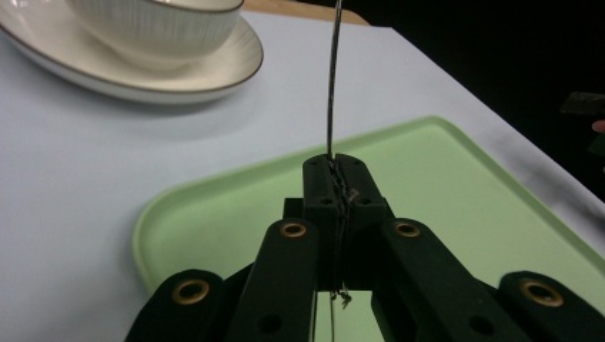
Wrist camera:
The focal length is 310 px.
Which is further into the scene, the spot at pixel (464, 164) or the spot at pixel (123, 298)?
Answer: spot at pixel (464, 164)
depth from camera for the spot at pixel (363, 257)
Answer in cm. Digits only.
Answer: 8.3
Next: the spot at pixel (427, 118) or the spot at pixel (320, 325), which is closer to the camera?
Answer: spot at pixel (320, 325)
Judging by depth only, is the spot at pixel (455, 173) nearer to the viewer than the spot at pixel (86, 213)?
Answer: Nope.
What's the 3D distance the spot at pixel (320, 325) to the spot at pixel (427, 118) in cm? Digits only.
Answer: 29.0
